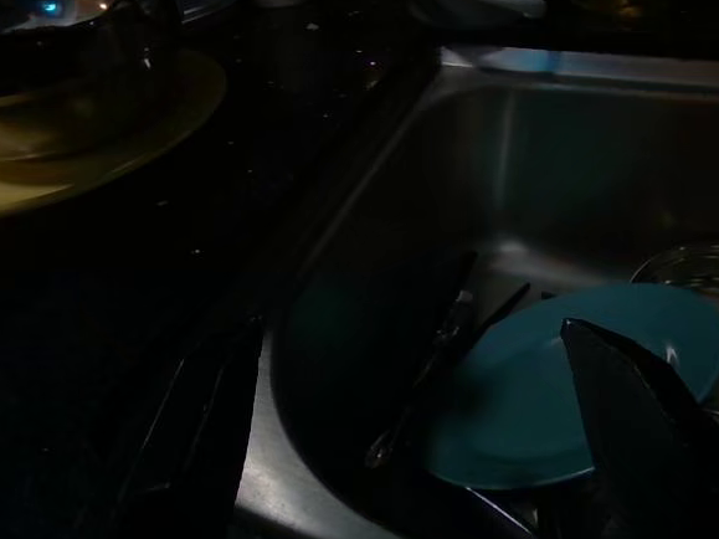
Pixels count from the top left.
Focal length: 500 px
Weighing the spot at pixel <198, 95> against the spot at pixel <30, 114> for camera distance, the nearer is the spot at pixel <30, 114>.
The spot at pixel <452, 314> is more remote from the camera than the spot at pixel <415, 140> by 9.1 centimeters.
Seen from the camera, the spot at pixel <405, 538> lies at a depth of 15.9 centimeters.
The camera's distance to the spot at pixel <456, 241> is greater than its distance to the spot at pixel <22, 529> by 33.9 centimeters.
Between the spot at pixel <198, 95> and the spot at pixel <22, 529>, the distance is 23.9 centimeters.
